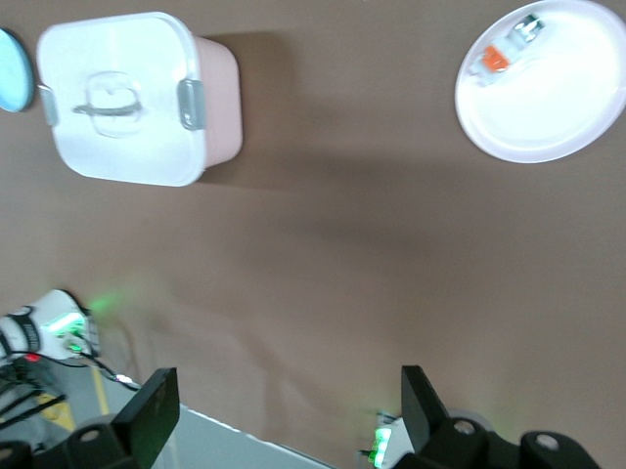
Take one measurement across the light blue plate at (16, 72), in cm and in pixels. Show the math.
Actual span ≈ 15.9 cm
Edge pixels: (17, 41), (17, 110)
Span in pixels = 110 − 41 = 69 px
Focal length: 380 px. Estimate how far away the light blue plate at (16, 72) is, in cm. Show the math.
Distance = focal length × actual span ÷ span in pixels = 380 × 15.9 ÷ 69 = 87.6 cm
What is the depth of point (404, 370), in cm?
14.2
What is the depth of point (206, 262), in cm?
81.4
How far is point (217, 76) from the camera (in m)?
0.57
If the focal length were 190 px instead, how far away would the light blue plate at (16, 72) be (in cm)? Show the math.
Distance = focal length × actual span ÷ span in pixels = 190 × 15.9 ÷ 69 = 43.8 cm
